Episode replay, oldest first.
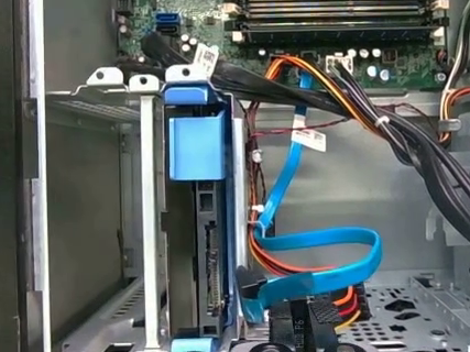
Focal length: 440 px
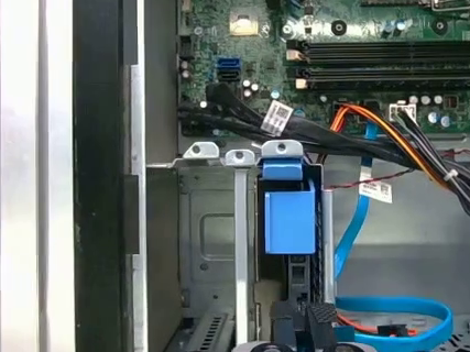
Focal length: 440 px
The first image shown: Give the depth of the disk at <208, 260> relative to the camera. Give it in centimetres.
19.2
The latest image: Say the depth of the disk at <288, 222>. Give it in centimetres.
18.4
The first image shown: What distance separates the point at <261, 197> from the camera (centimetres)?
27.2
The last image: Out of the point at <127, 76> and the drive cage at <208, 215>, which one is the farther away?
drive cage at <208, 215>
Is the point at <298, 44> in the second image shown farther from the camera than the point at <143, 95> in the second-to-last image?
yep
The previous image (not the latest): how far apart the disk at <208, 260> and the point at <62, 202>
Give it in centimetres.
9.9
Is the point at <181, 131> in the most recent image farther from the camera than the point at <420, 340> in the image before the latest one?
yep
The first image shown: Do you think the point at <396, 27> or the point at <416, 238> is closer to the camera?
point at <396, 27>
